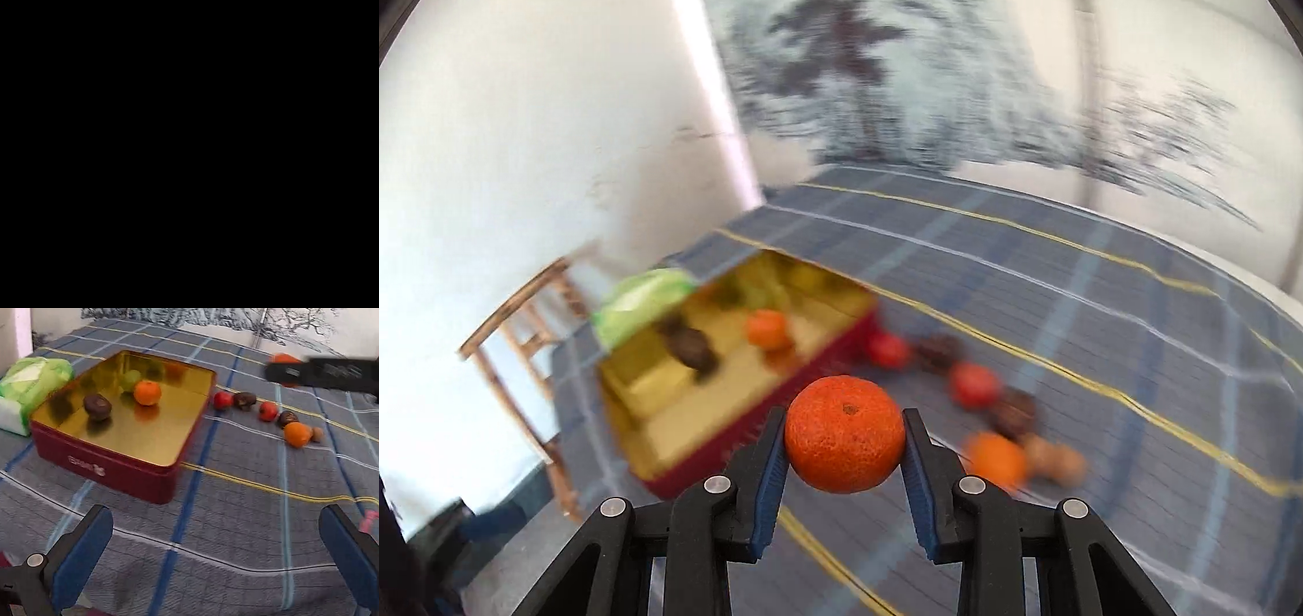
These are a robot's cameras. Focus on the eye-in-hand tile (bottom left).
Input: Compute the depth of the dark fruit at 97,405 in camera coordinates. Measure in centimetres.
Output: 29.7
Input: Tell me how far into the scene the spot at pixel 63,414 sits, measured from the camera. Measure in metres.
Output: 0.292
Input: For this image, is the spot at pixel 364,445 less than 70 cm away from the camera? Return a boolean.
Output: true
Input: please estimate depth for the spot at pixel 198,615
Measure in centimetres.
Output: 17.1
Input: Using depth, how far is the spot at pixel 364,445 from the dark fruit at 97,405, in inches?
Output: 18.2
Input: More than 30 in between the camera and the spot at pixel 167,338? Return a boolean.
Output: false
